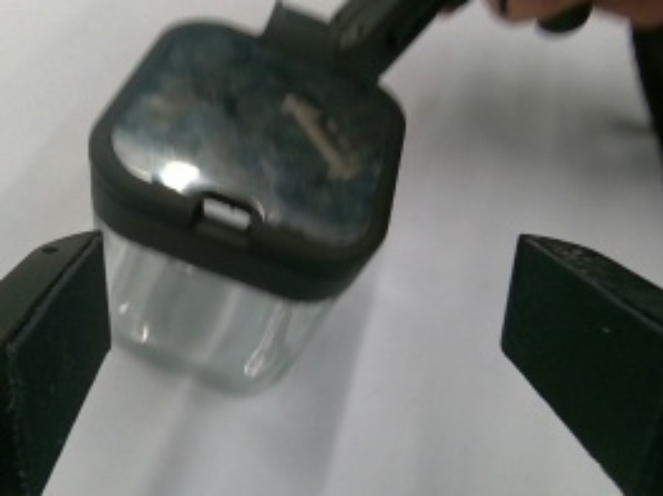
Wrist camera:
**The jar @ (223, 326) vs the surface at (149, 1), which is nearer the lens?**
The jar @ (223, 326)

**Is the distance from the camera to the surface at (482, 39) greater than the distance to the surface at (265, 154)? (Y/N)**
Y

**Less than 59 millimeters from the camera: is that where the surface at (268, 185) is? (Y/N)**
N

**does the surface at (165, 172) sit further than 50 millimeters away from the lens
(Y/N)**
Y

